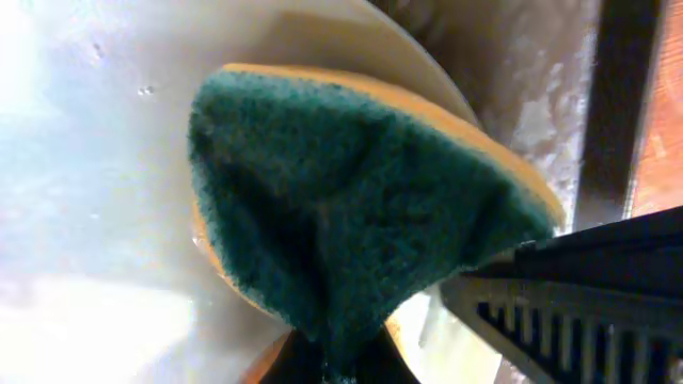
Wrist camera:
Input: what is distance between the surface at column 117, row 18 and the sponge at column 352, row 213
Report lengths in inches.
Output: approx 2.4 in
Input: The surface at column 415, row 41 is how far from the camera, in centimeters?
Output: I'd say 9.7 cm.
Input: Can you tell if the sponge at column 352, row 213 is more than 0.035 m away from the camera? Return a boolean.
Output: true
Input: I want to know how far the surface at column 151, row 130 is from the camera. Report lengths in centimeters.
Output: Roughly 7.7 cm.
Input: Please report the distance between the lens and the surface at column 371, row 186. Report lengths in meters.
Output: Its depth is about 0.074 m.
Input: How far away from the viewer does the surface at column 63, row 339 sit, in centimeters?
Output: Roughly 7.8 cm.
